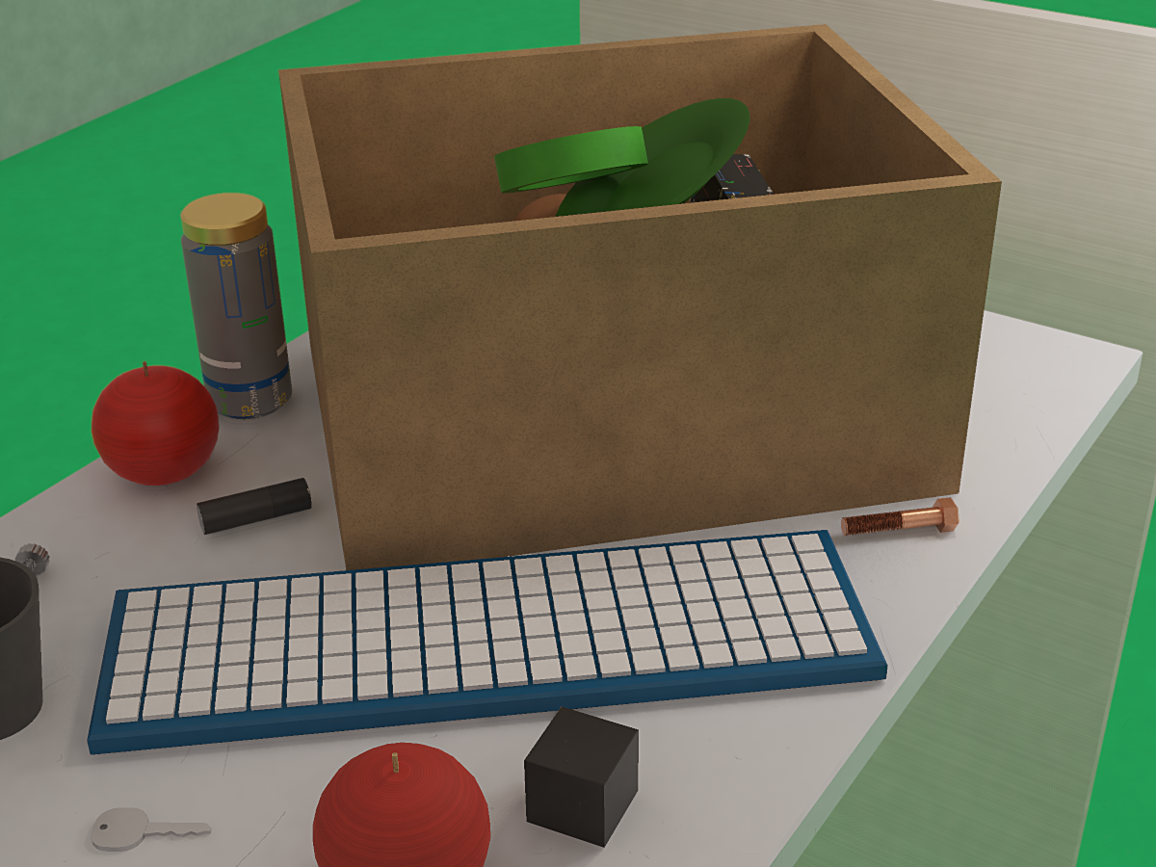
the plate near (670,160)–the key near (135,829) distance (centimetres): 54.7
the key near (135,829) or the bolt near (906,519) nearer camera: key
true distance the bolt near (906,519) to pixel (901,487) (centimetres): 3.8
pixel (754,19) or the plate near (670,160) in front: plate near (670,160)
measured depth of pixel (901,487) (centimetres): 103.9
